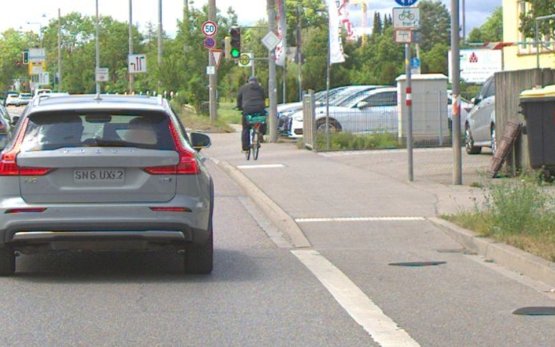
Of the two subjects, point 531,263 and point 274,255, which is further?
point 274,255

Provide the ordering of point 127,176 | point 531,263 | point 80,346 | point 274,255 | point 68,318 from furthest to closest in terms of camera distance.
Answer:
point 274,255
point 531,263
point 127,176
point 68,318
point 80,346

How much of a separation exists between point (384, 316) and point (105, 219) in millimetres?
2963

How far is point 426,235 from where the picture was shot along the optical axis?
24.2 metres

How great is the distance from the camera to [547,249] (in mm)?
20503

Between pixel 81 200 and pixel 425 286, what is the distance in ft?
8.83

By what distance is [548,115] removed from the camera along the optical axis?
1282 inches

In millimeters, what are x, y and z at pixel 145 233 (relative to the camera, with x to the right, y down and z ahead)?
(-1005, 455, 18028)

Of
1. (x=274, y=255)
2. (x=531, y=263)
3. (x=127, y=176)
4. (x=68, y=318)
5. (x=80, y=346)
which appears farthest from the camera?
(x=274, y=255)

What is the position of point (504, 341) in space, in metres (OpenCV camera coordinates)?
(1.36, 1.00, 14.29)

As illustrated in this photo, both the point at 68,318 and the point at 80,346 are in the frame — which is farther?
the point at 68,318

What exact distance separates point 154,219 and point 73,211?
24.1 inches

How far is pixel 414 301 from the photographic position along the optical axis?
55.7 ft

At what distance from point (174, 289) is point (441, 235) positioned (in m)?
6.78

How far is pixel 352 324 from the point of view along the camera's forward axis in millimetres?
15270

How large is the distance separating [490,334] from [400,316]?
119 cm

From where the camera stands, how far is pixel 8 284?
59.6 ft

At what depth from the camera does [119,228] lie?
17.8 metres

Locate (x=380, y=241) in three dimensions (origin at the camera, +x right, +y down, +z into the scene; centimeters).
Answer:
(102, 67, 2365)

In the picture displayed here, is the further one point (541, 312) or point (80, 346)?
point (541, 312)

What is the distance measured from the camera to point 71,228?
58.6 feet

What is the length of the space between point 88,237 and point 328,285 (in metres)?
1.89

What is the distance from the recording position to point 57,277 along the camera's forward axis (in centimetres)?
1824
